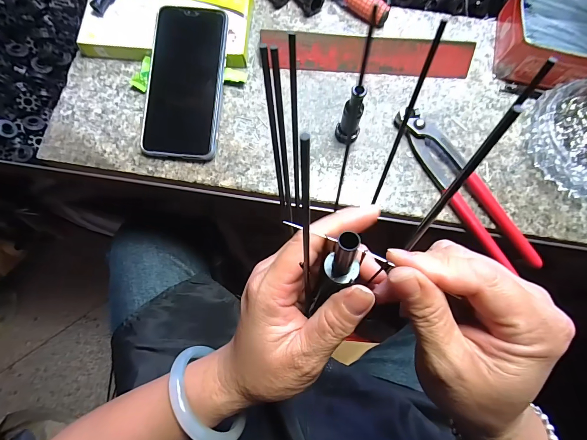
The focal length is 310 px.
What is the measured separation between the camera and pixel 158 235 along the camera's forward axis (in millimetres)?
443

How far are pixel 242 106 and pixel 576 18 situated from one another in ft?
1.22

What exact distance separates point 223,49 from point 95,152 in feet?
0.55

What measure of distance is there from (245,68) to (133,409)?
335 millimetres

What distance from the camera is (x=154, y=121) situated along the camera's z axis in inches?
12.52

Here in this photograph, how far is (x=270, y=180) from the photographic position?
1.034ft

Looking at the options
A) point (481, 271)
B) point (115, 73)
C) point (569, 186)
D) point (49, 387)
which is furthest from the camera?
point (49, 387)

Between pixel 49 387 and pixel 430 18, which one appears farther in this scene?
pixel 49 387

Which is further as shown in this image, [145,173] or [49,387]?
[49,387]

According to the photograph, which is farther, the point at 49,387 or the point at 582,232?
the point at 49,387

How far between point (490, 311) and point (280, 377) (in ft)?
0.36

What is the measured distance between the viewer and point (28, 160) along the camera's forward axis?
31.9 centimetres

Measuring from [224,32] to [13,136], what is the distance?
0.817 feet

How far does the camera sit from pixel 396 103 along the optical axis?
1.124 feet

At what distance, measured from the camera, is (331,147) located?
326 millimetres

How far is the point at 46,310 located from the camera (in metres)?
1.04

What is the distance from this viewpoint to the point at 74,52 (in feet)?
1.15

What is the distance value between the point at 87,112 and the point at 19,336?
1069mm

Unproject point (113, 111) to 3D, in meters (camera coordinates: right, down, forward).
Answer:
(-0.193, -0.116, 0.334)

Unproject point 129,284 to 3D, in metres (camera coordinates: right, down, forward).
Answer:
(-0.218, 0.085, 0.413)

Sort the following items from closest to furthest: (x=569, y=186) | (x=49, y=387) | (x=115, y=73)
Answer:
1. (x=569, y=186)
2. (x=115, y=73)
3. (x=49, y=387)

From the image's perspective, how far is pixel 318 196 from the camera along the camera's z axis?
31.4 centimetres

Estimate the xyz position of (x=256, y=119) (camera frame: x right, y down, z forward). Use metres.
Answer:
(-0.039, -0.108, 0.333)
